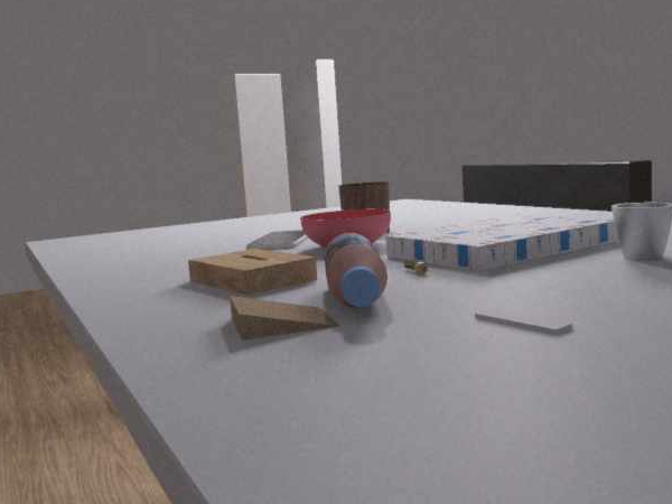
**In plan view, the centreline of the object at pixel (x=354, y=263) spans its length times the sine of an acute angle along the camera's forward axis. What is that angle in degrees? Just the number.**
88

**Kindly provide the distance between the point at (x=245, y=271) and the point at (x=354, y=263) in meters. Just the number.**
0.149

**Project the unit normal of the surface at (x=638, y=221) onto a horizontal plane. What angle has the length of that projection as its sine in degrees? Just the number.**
81

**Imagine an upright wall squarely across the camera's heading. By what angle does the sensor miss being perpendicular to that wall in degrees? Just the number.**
81

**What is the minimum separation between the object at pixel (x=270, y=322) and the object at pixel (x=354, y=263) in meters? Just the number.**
0.014

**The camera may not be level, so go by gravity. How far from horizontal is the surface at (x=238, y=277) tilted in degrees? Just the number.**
90

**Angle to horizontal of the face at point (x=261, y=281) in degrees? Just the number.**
90

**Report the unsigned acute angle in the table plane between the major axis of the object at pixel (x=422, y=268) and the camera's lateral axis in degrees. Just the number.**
67

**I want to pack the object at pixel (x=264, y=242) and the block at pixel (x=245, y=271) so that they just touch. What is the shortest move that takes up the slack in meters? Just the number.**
0.147

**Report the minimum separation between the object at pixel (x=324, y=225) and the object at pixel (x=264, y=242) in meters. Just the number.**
0.028

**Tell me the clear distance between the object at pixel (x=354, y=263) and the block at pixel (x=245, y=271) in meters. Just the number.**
0.034

